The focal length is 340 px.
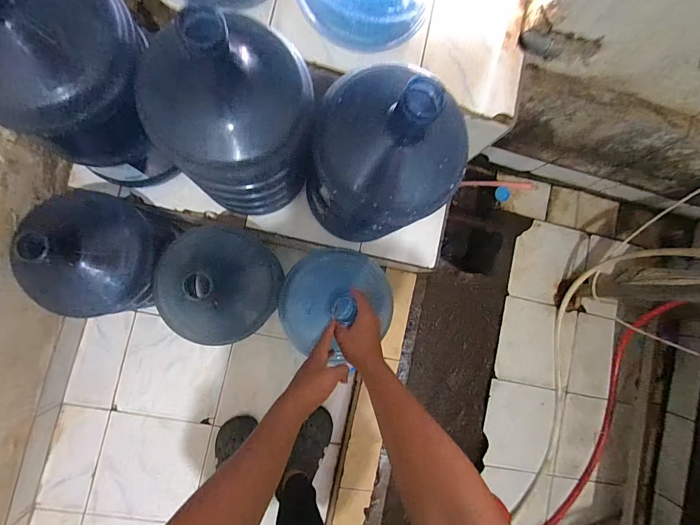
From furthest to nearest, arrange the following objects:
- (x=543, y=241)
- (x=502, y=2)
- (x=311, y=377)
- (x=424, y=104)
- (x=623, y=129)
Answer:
(x=543, y=241) > (x=623, y=129) > (x=502, y=2) > (x=311, y=377) > (x=424, y=104)

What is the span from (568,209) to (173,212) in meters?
1.355

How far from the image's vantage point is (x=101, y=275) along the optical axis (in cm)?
68.6

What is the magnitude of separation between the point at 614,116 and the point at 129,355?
1.478 m

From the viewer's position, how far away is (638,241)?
3.823 ft

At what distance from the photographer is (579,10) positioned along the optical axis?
64.1 centimetres

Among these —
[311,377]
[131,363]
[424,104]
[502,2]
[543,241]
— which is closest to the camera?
[424,104]

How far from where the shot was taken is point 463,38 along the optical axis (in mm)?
698

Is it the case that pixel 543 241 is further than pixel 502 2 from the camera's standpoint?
Yes

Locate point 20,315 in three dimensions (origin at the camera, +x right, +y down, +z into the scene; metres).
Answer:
(-0.733, 0.117, 0.761)

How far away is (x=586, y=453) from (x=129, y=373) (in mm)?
1566

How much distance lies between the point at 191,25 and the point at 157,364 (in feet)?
3.046

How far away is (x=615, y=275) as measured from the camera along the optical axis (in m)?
1.230

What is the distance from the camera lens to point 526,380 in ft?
4.078

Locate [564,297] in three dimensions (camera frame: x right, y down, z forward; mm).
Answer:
(761, 126, 1213)

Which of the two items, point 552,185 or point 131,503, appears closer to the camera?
point 131,503

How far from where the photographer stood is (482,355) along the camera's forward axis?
1.186 m

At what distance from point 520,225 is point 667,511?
3.790 feet

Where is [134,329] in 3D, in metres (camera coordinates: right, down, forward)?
(-0.643, 0.201, 1.019)

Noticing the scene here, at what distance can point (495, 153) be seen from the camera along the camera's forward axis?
123.5 cm

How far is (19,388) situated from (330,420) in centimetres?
79.5

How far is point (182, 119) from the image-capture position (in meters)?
0.505

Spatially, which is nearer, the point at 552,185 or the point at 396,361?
the point at 396,361
